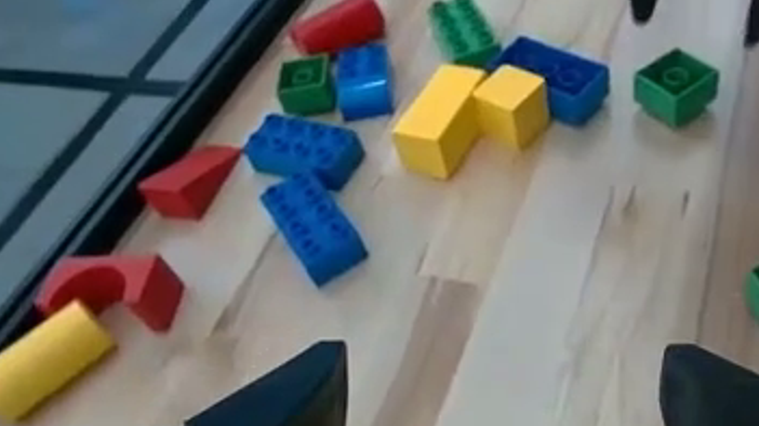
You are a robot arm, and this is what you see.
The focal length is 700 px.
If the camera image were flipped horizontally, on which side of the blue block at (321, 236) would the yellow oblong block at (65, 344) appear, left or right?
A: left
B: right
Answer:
B
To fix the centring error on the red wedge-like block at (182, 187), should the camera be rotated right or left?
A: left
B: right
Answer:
A
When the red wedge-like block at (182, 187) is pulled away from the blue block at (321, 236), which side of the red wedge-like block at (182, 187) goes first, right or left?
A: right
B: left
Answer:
B
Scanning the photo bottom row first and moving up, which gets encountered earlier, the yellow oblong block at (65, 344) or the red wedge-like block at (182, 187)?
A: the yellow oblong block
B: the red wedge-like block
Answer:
A
